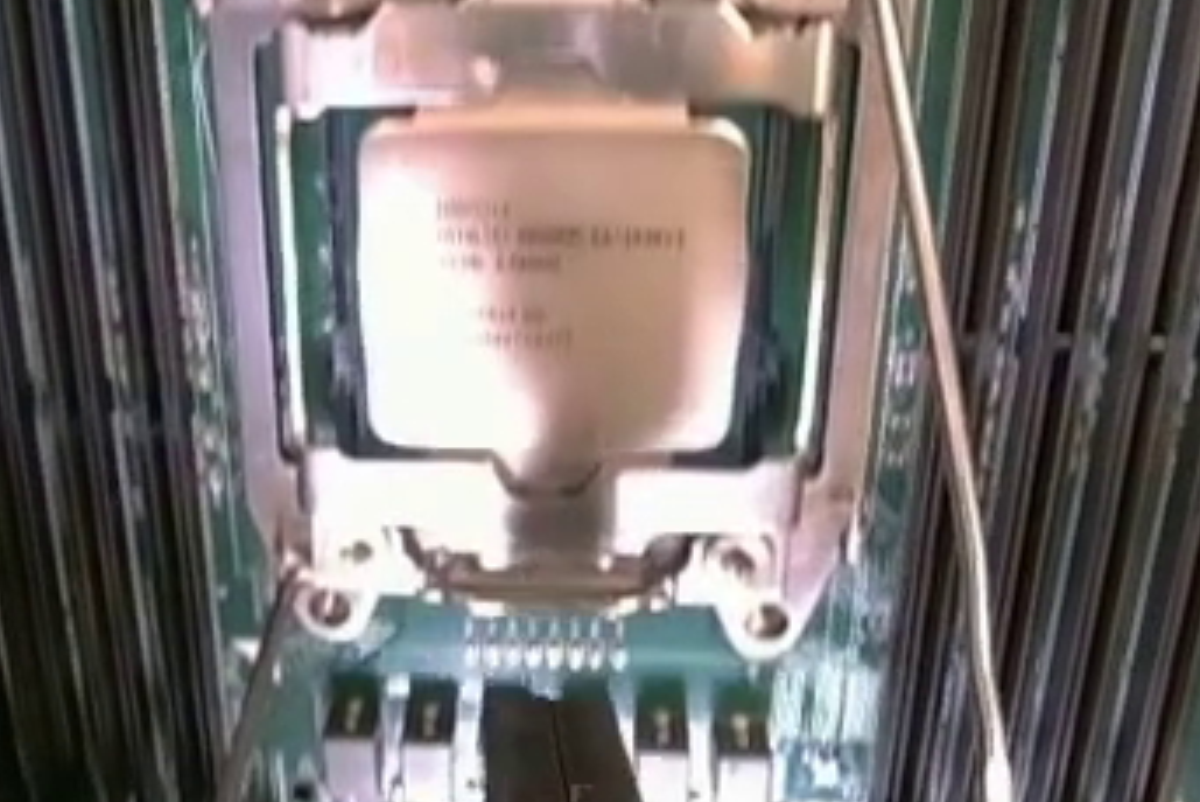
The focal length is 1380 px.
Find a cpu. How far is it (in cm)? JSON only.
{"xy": [551, 288], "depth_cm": 15.4}
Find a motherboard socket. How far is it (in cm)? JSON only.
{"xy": [257, 302], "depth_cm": 16.5}
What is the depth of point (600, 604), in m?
0.172
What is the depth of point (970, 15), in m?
0.145
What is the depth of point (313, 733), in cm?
19.1
